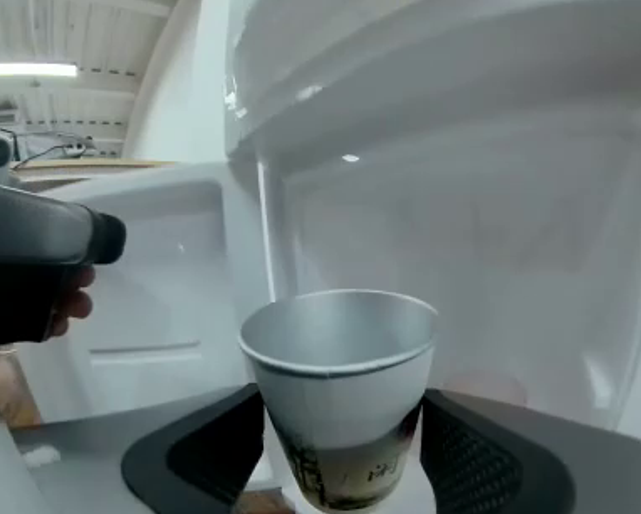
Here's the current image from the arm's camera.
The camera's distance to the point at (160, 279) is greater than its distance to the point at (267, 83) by 98 mm.
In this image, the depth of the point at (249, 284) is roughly 217 mm.
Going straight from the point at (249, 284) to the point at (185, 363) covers 127 mm.
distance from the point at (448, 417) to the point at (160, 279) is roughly 270 mm
